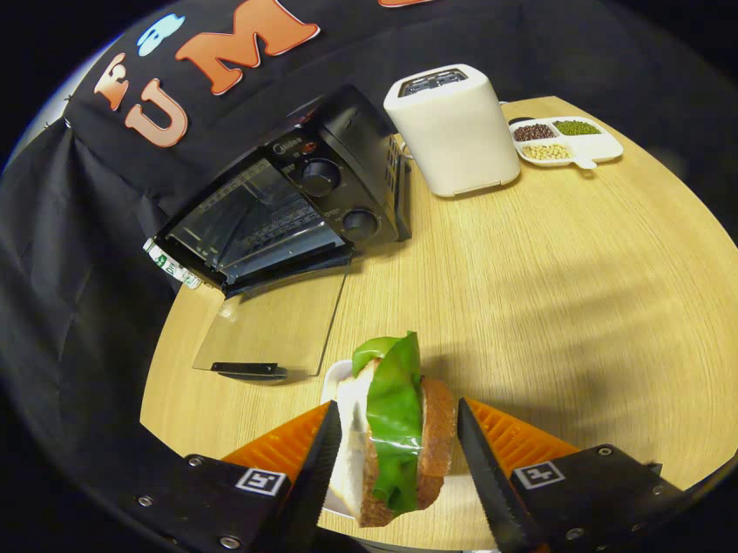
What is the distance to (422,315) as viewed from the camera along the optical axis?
0.25m

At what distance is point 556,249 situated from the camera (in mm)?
216

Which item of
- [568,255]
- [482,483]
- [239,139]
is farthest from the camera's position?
[239,139]

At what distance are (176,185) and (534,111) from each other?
3.552 feet

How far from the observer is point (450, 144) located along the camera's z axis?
258mm

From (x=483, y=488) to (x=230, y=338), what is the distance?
429mm

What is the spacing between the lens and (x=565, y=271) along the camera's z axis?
0.20 meters

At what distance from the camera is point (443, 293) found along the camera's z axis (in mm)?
255

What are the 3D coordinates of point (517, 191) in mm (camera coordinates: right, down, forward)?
(165, -113, 277)

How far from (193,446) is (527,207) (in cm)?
61.6

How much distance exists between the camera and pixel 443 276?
0.870ft

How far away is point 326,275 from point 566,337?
11.00 inches

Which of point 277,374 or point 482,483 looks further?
point 277,374

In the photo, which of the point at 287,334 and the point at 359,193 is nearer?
the point at 359,193

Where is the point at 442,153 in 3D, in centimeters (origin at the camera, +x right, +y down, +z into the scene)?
(7.4, -15.1, 26.9)

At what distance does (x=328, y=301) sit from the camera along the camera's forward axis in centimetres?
32.9

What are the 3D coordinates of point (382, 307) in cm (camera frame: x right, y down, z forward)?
(1.4, 3.6, 28.3)

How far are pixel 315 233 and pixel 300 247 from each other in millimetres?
31

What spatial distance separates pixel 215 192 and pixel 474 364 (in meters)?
0.31

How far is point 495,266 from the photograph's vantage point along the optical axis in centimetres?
24.1

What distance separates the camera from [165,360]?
54.7 cm

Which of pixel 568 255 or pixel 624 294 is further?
pixel 568 255

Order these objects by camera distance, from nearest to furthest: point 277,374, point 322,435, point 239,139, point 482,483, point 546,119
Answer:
point 482,483
point 322,435
point 277,374
point 546,119
point 239,139
